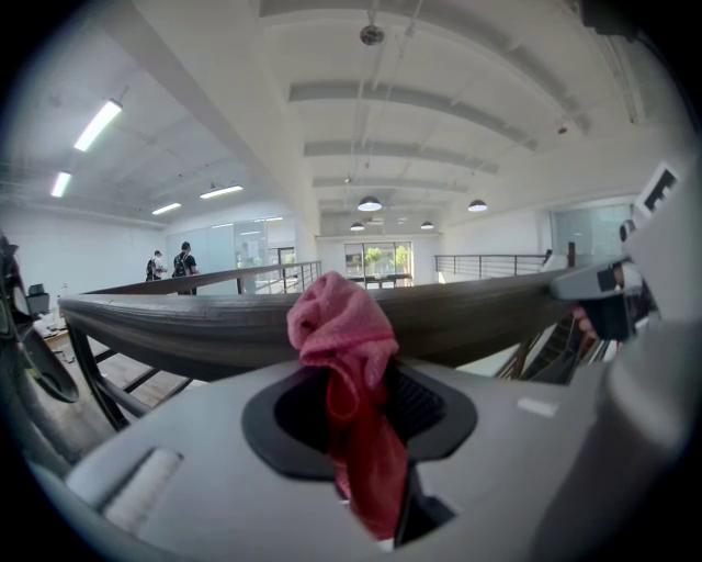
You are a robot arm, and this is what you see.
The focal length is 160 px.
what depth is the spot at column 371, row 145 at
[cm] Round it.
approximately 311 cm
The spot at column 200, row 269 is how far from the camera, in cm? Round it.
approximately 413 cm
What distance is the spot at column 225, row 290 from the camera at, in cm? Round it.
approximately 419 cm
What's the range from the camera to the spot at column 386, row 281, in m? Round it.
approximately 7.95 m
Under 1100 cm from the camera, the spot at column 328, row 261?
yes
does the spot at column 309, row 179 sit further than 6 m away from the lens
no
